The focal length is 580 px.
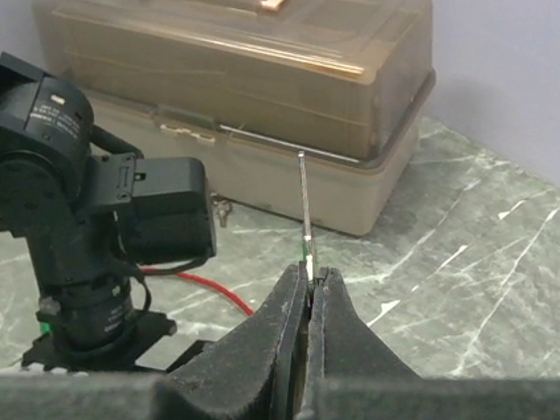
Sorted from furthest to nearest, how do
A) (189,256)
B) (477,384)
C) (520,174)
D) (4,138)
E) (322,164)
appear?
(520,174) → (322,164) → (189,256) → (4,138) → (477,384)

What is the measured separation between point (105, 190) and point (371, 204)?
31.4 cm

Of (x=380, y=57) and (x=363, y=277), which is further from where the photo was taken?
(x=363, y=277)

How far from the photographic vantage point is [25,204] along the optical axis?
1.103 ft

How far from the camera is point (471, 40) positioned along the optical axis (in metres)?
0.691

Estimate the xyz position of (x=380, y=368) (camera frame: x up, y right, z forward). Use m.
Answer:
(-0.022, 0.014, 0.079)

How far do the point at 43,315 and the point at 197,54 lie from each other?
0.988 feet

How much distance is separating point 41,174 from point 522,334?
442mm

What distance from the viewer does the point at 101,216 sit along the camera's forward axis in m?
0.365

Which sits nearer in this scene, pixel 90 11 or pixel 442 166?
pixel 90 11

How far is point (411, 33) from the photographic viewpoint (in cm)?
56.9

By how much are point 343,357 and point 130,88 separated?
61.7cm

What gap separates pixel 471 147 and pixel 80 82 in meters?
0.496

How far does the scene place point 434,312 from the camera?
0.562 metres

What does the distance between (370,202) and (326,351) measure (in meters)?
0.516

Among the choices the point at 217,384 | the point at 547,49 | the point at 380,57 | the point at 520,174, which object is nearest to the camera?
the point at 217,384

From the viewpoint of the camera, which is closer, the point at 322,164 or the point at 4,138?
the point at 4,138

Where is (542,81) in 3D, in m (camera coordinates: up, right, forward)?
(0.149, 0.305, 0.638)

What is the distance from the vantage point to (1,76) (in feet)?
1.102

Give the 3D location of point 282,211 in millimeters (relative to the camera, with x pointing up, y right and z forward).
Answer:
(-2, 5, 666)

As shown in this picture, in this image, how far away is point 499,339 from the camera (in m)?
0.533

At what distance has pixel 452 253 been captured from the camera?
617 mm

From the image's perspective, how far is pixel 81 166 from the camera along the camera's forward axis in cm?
34.3
